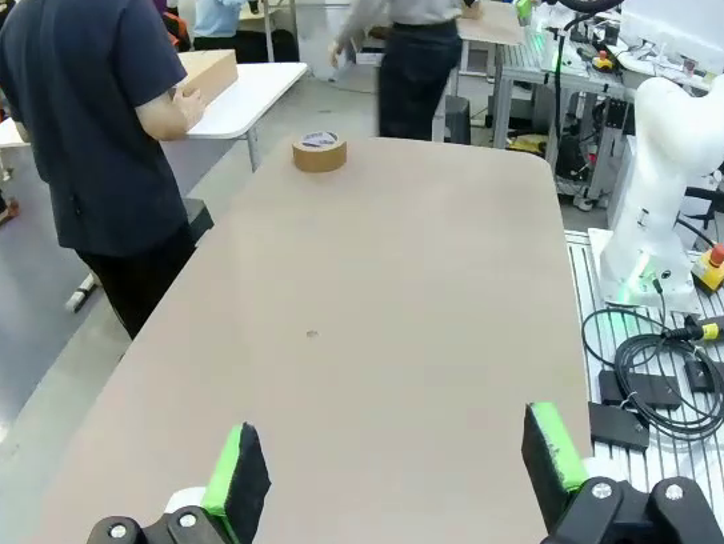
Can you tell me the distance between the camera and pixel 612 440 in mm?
623

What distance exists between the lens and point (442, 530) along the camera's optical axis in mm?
421

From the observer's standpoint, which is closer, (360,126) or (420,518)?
(420,518)

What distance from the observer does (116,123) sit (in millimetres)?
831

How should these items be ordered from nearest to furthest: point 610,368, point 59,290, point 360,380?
point 360,380, point 610,368, point 59,290

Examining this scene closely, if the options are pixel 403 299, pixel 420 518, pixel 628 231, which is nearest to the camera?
pixel 420 518

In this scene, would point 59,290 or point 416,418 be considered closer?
point 416,418

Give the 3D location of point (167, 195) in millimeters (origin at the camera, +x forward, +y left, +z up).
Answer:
(1011, 434, 173)

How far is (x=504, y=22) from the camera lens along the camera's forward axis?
2176 millimetres

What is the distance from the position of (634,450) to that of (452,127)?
214.3 cm

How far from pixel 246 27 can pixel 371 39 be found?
1.607 metres

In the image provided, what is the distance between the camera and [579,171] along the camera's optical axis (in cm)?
234.3

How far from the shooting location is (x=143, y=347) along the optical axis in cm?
60.3

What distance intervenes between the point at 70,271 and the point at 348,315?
2.017 m

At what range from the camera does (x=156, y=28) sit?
2.478 ft

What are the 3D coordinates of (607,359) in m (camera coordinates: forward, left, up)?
(0.750, -0.424, -0.148)

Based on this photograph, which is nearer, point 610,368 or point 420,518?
point 420,518

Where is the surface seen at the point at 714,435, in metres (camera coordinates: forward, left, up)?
(0.612, -0.582, -0.264)

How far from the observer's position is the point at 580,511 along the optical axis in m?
0.087

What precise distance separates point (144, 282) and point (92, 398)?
0.763 metres

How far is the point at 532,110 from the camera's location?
2.672 m

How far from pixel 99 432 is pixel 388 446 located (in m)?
0.346

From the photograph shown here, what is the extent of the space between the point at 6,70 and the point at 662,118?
1257mm
